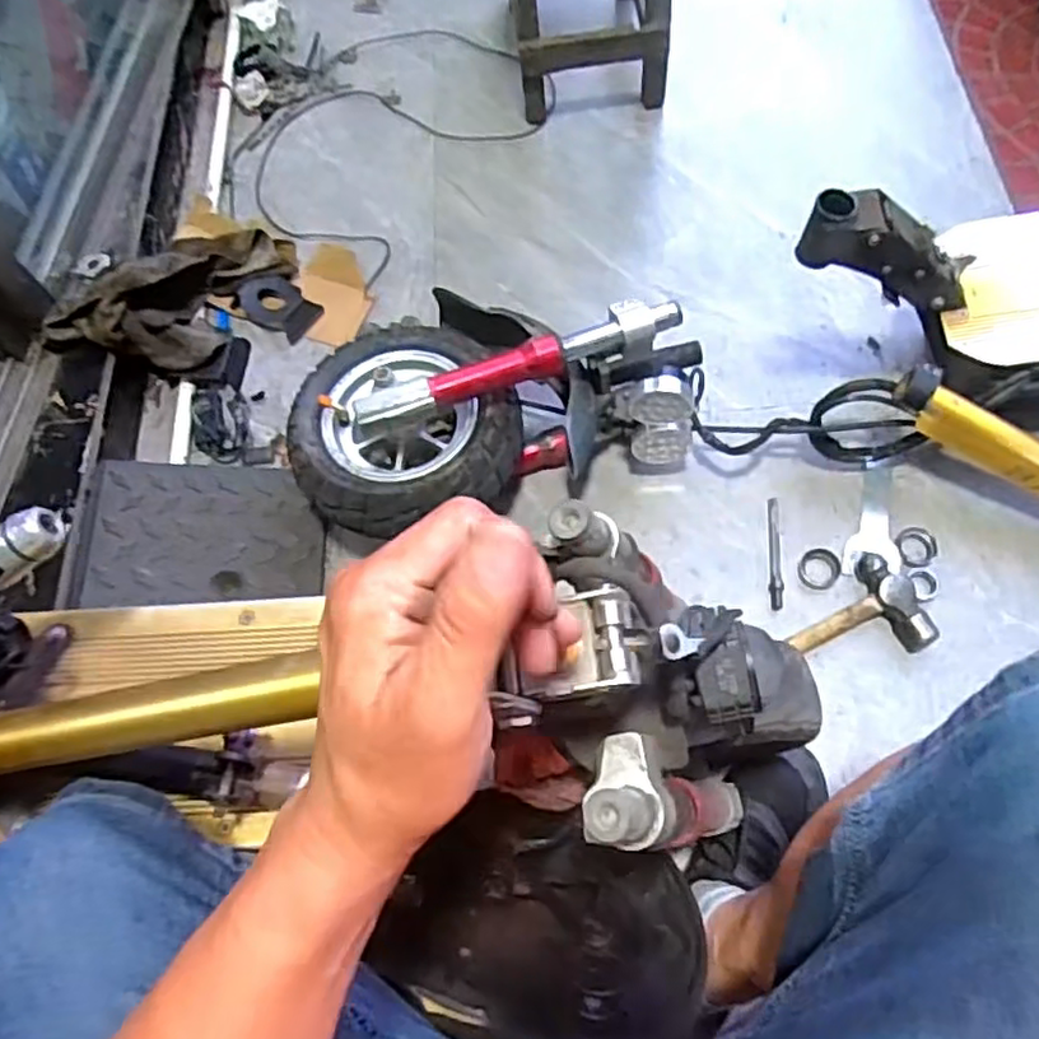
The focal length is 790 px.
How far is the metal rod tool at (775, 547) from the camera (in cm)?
89.6
